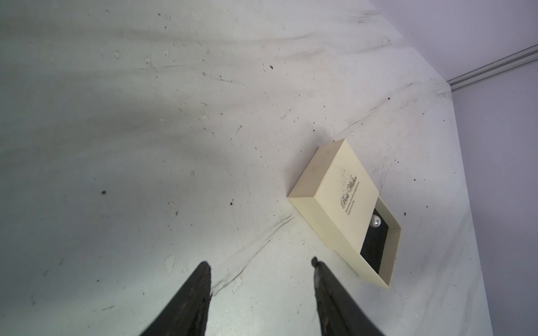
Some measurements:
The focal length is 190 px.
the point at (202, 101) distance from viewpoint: 162 mm.
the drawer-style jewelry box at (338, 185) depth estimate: 183 mm.
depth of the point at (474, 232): 513 mm.
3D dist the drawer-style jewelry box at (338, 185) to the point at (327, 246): 74 mm.
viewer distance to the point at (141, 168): 131 mm.
